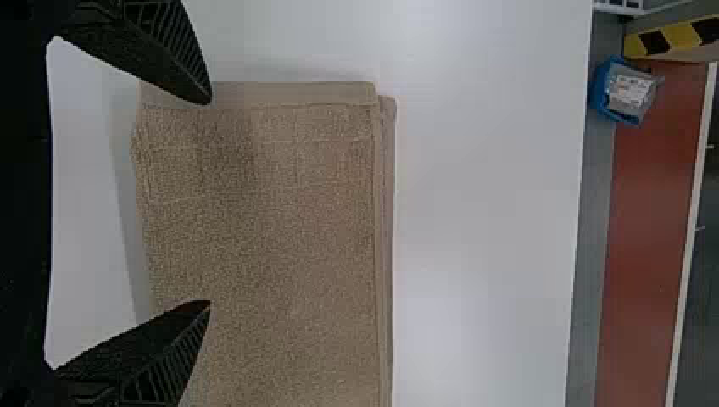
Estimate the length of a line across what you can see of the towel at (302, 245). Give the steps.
Physical span ≈ 16.9 cm
Opposite edges: (146, 245), (389, 245)
Apparent span = 389 − 146 = 243 px
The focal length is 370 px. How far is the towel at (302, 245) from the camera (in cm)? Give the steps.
Depth = focal length × physical span ÷ apparent span = 370 × 16.9 ÷ 243 = 25.7 cm
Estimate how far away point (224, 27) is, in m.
0.223
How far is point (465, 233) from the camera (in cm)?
33.3
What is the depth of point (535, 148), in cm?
35.8
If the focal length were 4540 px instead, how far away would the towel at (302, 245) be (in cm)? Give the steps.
Depth = focal length × physical span ÷ apparent span = 4540 × 16.9 ÷ 243 = 315.7 cm
